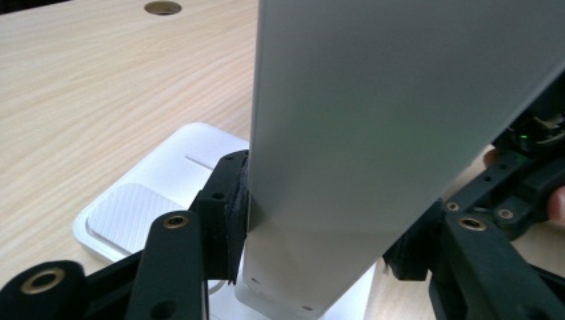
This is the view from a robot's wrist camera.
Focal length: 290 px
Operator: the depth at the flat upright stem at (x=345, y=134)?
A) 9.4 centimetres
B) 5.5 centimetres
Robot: B
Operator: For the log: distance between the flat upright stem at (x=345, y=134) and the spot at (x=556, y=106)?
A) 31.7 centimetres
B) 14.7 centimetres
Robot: B
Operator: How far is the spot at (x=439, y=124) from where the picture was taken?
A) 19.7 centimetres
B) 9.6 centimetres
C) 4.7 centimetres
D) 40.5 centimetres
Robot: C
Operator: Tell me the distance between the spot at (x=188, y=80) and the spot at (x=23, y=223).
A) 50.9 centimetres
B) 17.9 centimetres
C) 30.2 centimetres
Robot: B
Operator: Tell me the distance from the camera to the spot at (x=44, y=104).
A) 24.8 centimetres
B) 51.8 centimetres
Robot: A
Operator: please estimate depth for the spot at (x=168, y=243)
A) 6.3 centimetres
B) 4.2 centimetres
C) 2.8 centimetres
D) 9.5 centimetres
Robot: A
